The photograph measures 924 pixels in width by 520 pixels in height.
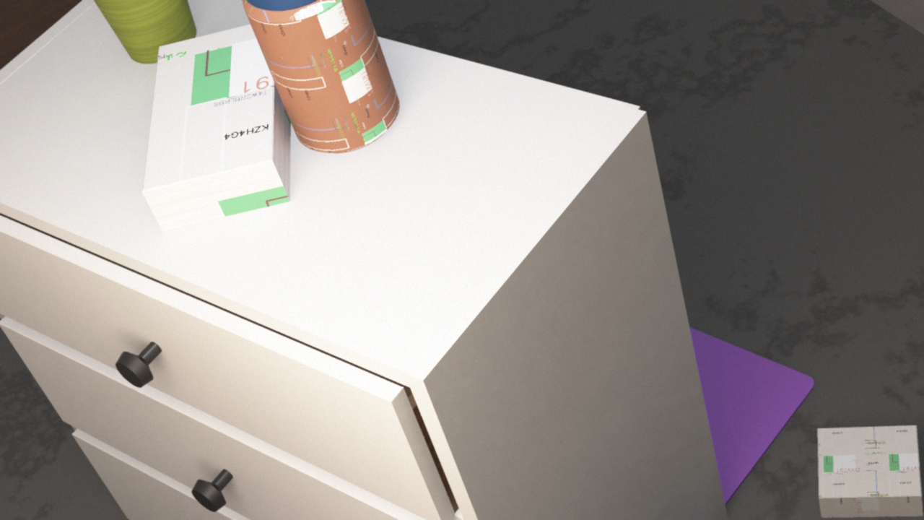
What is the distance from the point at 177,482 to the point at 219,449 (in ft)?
0.526

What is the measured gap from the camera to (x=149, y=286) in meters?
1.007

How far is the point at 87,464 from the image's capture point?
4.971 ft

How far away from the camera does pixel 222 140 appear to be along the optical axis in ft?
3.313

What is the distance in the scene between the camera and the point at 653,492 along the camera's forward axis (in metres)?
1.162

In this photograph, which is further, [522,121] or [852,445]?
[852,445]

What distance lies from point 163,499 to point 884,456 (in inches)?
23.80

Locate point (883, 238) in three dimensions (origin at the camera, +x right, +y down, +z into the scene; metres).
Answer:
(0.403, -0.020, 1.475)

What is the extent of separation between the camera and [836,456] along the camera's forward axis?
1.279 meters

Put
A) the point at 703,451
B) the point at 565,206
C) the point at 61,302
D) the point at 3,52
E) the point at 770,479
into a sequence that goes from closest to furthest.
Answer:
the point at 565,206 < the point at 61,302 < the point at 703,451 < the point at 770,479 < the point at 3,52

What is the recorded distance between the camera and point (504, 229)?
3.091ft

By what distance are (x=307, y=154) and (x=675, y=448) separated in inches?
14.37

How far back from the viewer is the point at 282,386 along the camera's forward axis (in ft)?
3.188

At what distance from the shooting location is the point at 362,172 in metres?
1.013

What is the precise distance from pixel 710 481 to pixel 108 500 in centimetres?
58.8

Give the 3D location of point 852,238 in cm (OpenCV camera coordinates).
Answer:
(37.5, -2.0, 148.5)

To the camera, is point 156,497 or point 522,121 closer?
point 522,121

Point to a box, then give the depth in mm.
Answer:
(215, 131), 1018 mm
